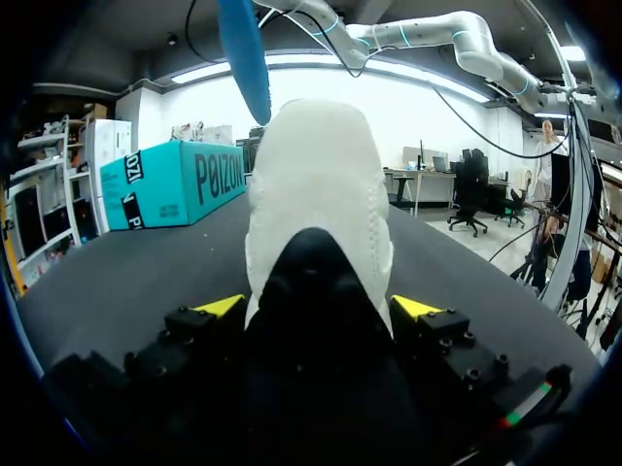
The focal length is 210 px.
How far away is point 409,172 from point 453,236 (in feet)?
3.517

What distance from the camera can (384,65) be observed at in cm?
226.1

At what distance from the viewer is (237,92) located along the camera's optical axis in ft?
8.324

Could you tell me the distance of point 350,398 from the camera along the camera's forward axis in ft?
0.228

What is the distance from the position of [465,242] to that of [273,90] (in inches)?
133.20

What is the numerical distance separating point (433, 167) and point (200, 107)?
3991mm

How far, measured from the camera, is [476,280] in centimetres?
14.5

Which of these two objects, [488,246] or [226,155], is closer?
[226,155]

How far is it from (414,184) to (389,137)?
0.870 meters

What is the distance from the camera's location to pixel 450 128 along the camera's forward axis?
2.856 meters

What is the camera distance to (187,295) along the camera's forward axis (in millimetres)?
141

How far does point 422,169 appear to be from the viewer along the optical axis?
2.798 metres

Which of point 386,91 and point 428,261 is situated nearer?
point 428,261

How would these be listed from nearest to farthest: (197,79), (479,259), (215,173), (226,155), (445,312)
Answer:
(445,312) → (479,259) → (215,173) → (226,155) → (197,79)

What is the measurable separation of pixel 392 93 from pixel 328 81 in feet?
3.512

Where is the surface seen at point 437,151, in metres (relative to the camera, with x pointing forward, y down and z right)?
(2.972, -1.360, 2.179)

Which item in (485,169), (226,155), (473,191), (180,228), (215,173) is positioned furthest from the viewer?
(473,191)

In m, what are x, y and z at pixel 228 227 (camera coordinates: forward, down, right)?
(0.310, -0.002, -0.138)

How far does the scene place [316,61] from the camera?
2.318 meters

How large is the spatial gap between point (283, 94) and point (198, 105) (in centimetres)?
144.5

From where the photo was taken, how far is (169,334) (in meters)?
0.056

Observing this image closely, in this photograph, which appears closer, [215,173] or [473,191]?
[215,173]

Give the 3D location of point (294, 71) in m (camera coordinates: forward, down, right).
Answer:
(2.493, -2.456, -0.307)
